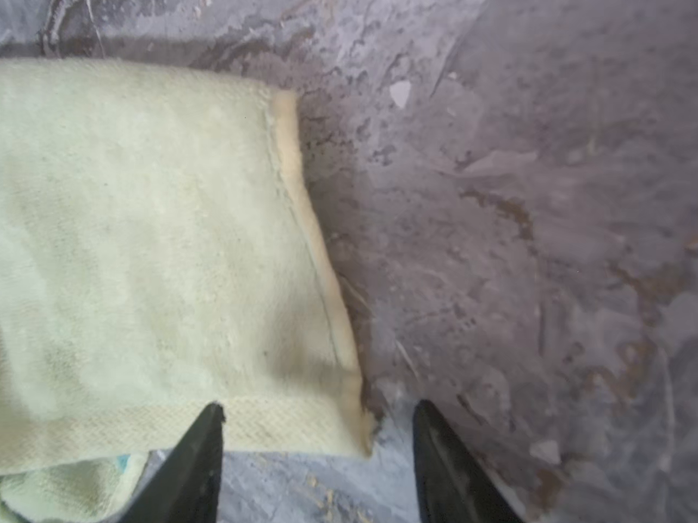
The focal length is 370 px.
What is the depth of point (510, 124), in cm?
8.0
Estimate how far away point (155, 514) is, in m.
0.062
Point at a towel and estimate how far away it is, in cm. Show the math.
Location: (76, 269)
Edge pixels: (20, 60), (98, 459)
Span in the image = √((98 - 20)² + (459 - 60)²) = 407 px
Actual span ≈ 13.1 cm
Depth = focal length × actual span / span in the image = 370 × 13.1 / 407 = 11.9 cm
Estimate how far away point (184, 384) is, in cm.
12.0
